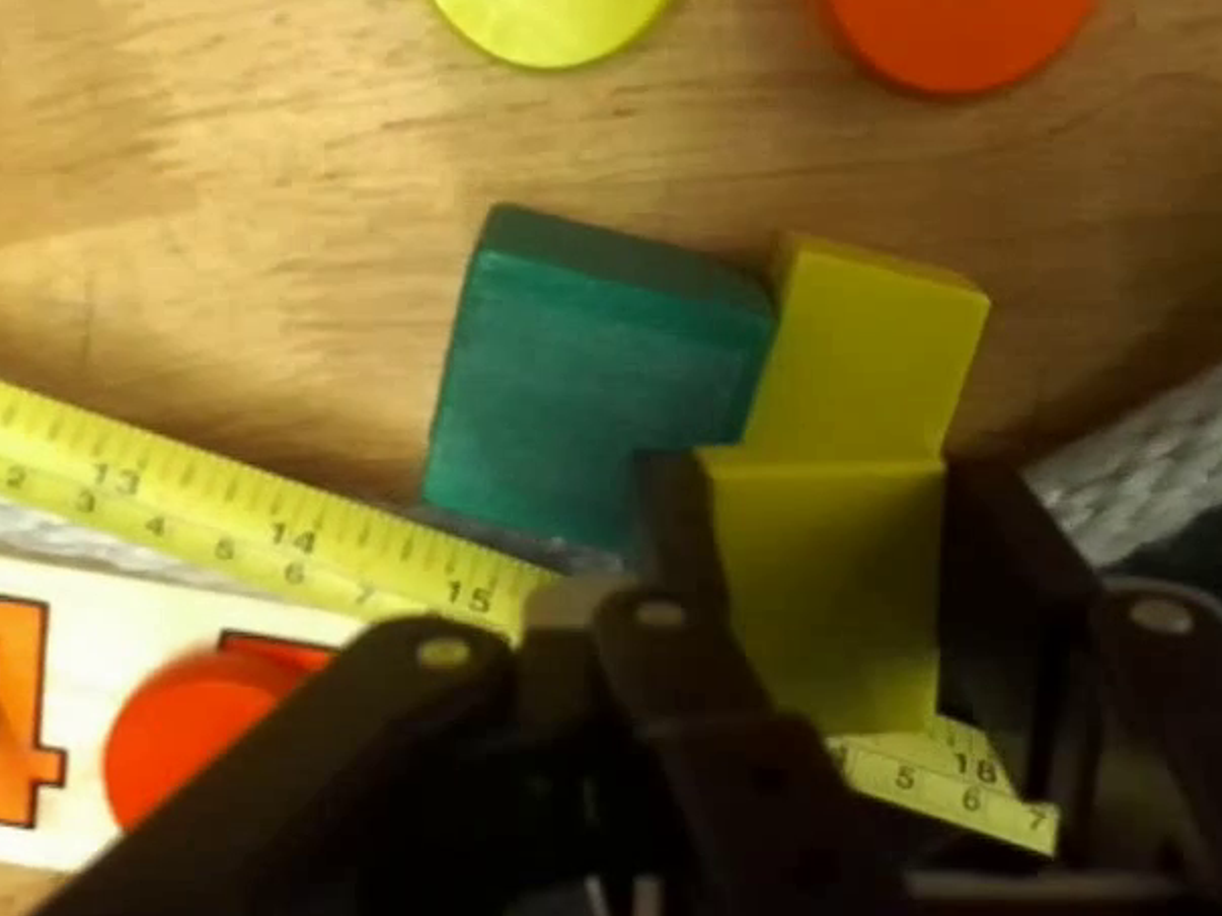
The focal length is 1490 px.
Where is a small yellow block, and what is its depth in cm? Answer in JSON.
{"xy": [880, 315], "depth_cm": 19.5}
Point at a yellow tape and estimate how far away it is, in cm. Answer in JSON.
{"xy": [302, 544], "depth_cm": 20.4}
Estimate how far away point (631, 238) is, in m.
0.211
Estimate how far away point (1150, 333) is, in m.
0.217
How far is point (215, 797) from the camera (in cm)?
10.2
